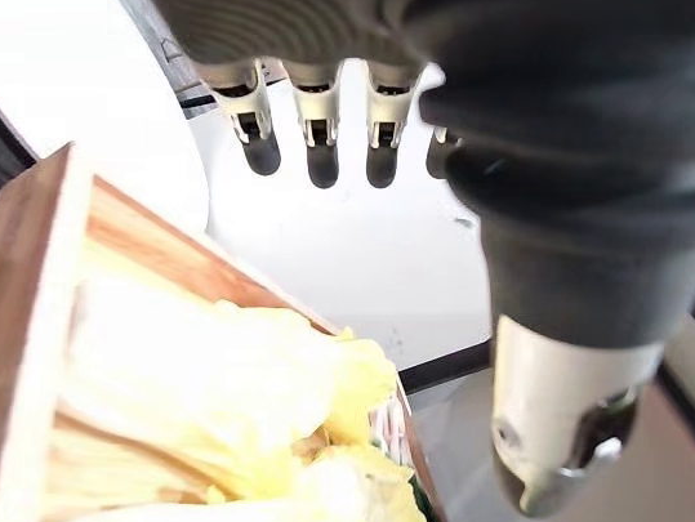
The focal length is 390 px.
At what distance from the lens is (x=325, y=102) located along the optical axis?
165 mm

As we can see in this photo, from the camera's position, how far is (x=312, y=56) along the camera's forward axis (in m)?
0.092

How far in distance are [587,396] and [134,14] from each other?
1.229m

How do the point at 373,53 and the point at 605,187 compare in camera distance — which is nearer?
the point at 605,187

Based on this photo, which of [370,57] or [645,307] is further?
[370,57]

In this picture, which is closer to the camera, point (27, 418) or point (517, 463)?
point (517, 463)

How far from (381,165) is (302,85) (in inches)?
2.26

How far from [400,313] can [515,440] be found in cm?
70.4

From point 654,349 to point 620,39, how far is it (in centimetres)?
5.0

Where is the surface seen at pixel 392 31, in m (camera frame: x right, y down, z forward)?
(0.008, -0.041, 0.071)

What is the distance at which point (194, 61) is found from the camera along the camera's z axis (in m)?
0.101

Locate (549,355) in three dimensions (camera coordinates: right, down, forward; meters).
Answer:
(0.036, 0.017, 0.066)

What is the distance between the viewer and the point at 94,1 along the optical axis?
81.4 cm

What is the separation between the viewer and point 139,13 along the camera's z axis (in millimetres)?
1002

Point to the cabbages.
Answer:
(201, 404)

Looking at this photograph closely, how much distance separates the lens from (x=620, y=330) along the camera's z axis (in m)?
0.060

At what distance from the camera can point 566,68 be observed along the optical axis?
0.169 ft

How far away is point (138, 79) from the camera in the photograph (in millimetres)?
868
